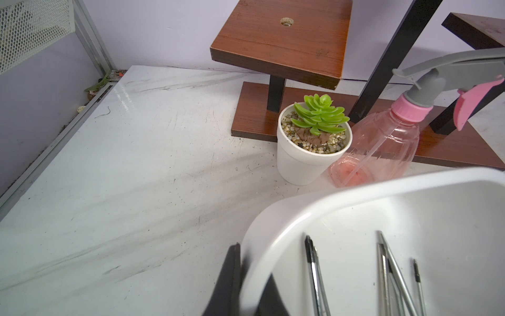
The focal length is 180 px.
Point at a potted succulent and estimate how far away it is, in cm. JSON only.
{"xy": [314, 135], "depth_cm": 21.9}
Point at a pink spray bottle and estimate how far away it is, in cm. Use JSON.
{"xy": [377, 158], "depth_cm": 22.7}
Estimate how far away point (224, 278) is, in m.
0.071
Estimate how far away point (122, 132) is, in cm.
32.8
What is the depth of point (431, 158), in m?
0.309
